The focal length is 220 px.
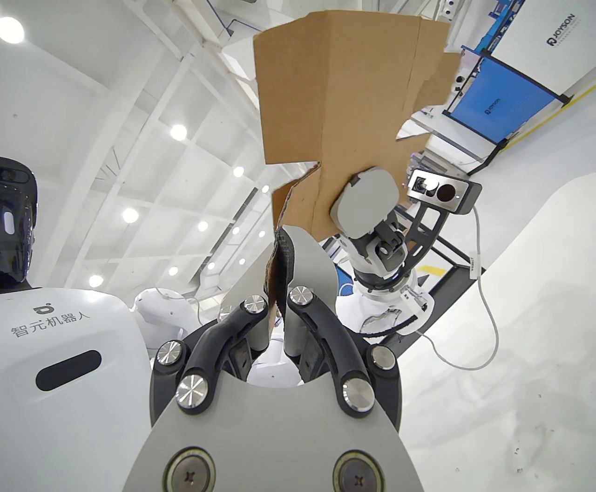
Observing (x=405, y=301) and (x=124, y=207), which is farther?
(x=124, y=207)

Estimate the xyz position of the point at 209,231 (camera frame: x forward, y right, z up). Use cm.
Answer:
(461.4, -152.2, 16.2)

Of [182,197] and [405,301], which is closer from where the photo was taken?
[405,301]

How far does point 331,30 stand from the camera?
118 millimetres

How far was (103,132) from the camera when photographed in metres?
2.411

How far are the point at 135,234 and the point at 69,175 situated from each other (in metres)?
1.193

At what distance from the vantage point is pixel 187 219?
4069mm

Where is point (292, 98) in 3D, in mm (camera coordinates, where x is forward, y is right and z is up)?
(137, 6, 88)

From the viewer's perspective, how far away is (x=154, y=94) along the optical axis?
265.7 cm

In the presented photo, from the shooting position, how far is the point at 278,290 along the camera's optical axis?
11.6 centimetres

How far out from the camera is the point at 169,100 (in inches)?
110.55

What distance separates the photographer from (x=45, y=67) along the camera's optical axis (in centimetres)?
186.0

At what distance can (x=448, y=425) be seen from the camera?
0.292 metres

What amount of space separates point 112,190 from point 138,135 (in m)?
0.766

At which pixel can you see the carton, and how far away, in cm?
(339, 102), 14.2 cm

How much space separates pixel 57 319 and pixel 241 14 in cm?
363.3

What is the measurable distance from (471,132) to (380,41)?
4.507 meters

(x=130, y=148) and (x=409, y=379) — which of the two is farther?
(x=130, y=148)
